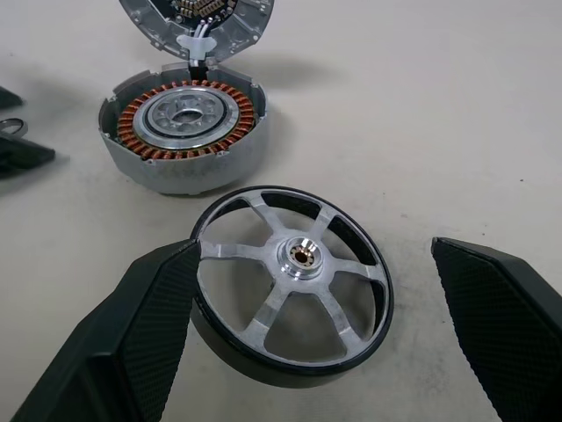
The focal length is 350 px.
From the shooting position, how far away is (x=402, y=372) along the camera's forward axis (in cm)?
13.5

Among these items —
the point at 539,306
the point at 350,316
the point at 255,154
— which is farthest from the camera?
the point at 255,154

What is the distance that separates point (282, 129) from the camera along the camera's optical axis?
22.8 cm

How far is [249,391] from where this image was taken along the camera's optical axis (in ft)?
0.412

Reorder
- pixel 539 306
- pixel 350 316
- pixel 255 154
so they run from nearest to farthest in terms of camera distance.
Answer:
pixel 539 306 < pixel 350 316 < pixel 255 154

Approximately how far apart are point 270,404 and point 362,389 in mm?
36

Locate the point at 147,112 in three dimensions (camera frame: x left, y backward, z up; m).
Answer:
(0.079, -0.203, 0.058)

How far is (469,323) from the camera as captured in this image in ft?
0.274

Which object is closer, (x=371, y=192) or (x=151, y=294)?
(x=151, y=294)

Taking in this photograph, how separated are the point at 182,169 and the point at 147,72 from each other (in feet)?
0.294

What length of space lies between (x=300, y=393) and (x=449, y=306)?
6.7 cm

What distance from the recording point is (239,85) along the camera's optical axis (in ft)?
0.739

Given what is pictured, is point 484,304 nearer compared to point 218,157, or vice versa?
point 484,304

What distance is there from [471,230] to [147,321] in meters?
0.170

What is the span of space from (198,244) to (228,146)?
93mm

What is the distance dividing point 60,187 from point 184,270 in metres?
0.148

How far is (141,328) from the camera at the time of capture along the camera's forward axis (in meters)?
0.063

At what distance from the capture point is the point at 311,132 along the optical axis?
227 mm

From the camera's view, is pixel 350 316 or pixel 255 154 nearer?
pixel 350 316

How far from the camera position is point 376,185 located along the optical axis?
198 mm

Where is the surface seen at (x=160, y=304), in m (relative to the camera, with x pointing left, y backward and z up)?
(0.025, -0.070, -0.019)

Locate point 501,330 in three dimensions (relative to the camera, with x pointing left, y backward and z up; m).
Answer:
(-0.047, -0.072, -0.025)

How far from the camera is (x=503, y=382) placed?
0.071m
